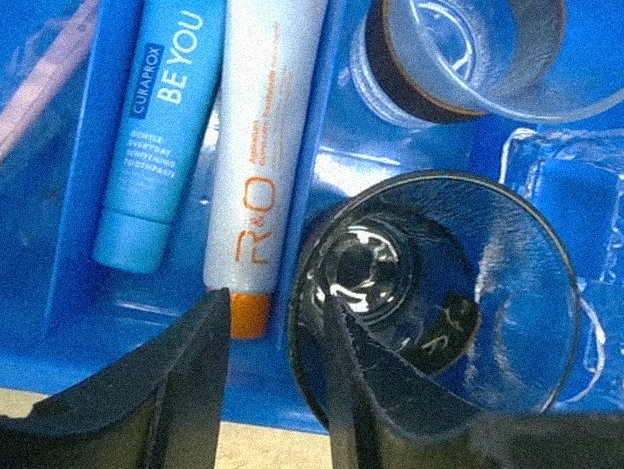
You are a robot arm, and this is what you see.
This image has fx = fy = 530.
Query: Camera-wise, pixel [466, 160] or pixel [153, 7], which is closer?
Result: It looks like pixel [153, 7] is nearer.
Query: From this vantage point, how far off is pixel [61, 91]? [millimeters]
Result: Estimated at 211 mm.
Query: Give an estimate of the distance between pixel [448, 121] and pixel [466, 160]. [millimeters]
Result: roughly 60 mm
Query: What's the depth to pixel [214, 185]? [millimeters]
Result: It's roughly 216 mm from the lens.
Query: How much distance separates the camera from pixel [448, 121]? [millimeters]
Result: Approximately 199 mm.
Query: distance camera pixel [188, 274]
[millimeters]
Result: 239 mm.
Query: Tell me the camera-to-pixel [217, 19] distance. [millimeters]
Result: The depth is 217 mm.
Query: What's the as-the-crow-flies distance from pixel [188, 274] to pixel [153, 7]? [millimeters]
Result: Roughly 115 mm.
